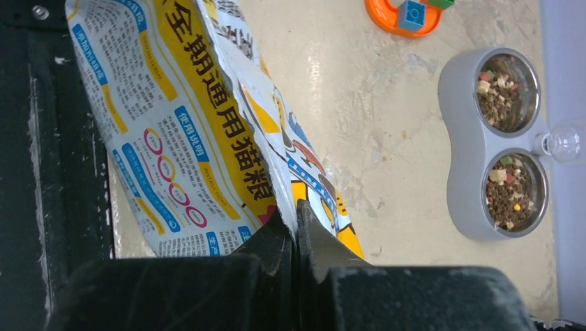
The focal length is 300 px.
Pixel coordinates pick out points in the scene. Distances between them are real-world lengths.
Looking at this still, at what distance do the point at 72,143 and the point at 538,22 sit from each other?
75.0 cm

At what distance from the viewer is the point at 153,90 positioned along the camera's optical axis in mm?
182

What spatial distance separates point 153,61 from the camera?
0.17m

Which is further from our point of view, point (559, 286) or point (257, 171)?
point (559, 286)

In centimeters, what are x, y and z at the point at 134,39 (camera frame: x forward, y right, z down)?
(17.9, -9.3, -7.4)

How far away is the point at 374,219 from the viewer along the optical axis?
43.3 centimetres

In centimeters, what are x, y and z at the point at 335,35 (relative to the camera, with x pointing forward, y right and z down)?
(42.4, 6.0, -18.2)

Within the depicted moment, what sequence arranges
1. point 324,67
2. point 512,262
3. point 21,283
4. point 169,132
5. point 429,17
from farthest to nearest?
1. point 512,262
2. point 429,17
3. point 324,67
4. point 21,283
5. point 169,132

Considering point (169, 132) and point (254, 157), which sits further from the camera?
point (169, 132)

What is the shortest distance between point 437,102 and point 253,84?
40.9cm

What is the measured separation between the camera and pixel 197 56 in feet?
0.51

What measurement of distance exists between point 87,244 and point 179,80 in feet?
0.89

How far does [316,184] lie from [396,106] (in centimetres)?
33.4

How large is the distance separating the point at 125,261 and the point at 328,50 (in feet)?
1.40

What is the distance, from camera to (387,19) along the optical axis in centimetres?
43.2

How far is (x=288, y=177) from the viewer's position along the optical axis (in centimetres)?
12.5

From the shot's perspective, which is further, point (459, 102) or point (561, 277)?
point (561, 277)

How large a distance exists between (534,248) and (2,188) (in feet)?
2.51

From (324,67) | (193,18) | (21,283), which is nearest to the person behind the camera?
(193,18)

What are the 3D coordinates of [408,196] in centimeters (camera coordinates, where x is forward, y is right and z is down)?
(45.0, 17.4, 4.7)

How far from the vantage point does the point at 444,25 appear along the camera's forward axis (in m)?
0.47

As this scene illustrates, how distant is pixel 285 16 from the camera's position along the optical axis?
405mm

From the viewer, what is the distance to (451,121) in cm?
46.1
